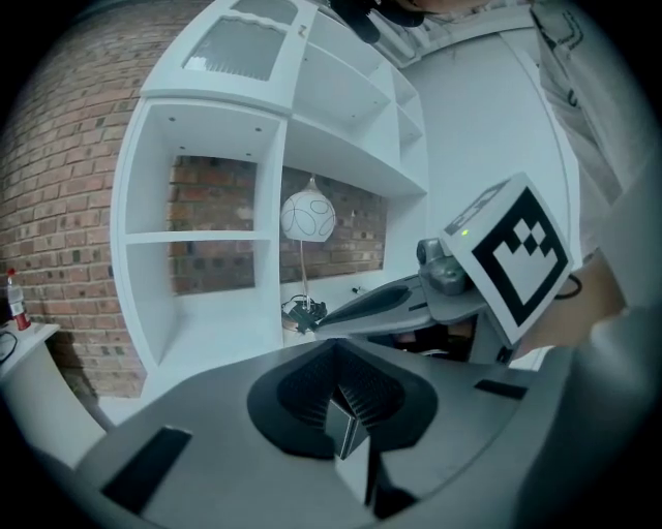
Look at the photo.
Q: Estimate how far from the lens pixel <470, 291> is. Answer in a sentence.
A: Pixel <470, 291> lies at roughly 6.9 cm from the camera.
Q: Is pixel <304, 255> in front of pixel <234, 362>, as seen from the camera?
A: no
Q: Pixel <289, 276> or pixel <240, 165>: which one is nearer the camera? Answer in a sentence.
A: For pixel <289, 276> versus pixel <240, 165>, closer to the camera is pixel <240, 165>.
Q: Does the gap between the lens and pixel <218, 289> exceed 30 cm?
A: yes
